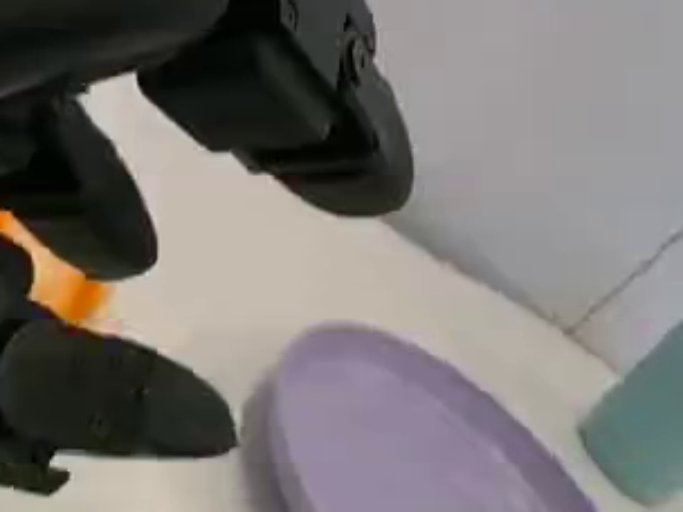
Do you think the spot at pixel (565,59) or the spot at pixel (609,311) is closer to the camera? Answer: The nearer one is the spot at pixel (565,59).
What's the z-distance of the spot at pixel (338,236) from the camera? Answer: Depth: 58.4 cm.
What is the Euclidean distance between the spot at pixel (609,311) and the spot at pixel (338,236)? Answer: roughly 25.4 cm
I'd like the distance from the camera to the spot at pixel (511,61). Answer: Estimated at 61.6 cm.
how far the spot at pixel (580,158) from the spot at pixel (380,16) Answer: About 17.5 cm.
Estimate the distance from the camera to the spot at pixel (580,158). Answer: 64.8 cm or so.
